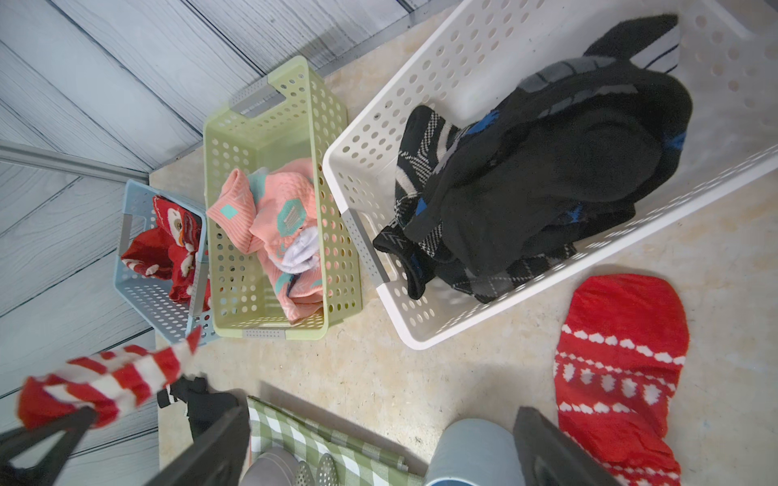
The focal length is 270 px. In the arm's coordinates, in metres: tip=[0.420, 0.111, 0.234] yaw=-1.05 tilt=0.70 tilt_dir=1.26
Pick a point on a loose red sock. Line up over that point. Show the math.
Loose red sock: pixel (619, 370)
Where the gripper would land: (488, 317)
Gap right in the picture ≈ 0.105 m
Gap up in the picture ≈ -0.032 m
Picture right, in the arm's axes = (cos(yaw), sin(yaw)) = (cos(-1.05), sin(-1.05)) = (0.498, -0.867)
Picture up, in the arm's axes = (-sin(yaw), cos(yaw)) = (0.867, 0.498)
Move = gap right × picture right + gap up × picture up = 0.105 × (0.498, -0.867) + (-0.032) × (0.867, 0.498) = (0.025, -0.107) m
Target = tip + move = (0.420, 0.111) + (0.025, -0.107) = (0.445, 0.004) m
Distance to move = √(0.025² + (-0.107)²) = 0.110 m
Lined up already (within 0.02 m)? 0.110 ≥ 0.02, so no
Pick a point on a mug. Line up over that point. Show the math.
Mug: pixel (467, 450)
Where the gripper would land: (488, 317)
Gap right in the picture ≈ -0.011 m
Gap up in the picture ≈ -0.106 m
Picture right, in the arm's axes = (cos(yaw), sin(yaw)) = (cos(-1.05), sin(-1.05)) = (0.498, -0.867)
Picture up, in the arm's axes = (-sin(yaw), cos(yaw)) = (0.867, 0.498)
Move = gap right × picture right + gap up × picture up = -0.011 × (0.498, -0.867) + (-0.106) × (0.867, 0.498) = (-0.097, -0.043) m
Target = tip + move = (0.420, 0.111) + (-0.097, -0.043) = (0.323, 0.068) m
Distance to move = √((-0.097)² + (-0.043)²) = 0.106 m
Lined up already (within 0.02 m)? 0.106 ≥ 0.02, so no
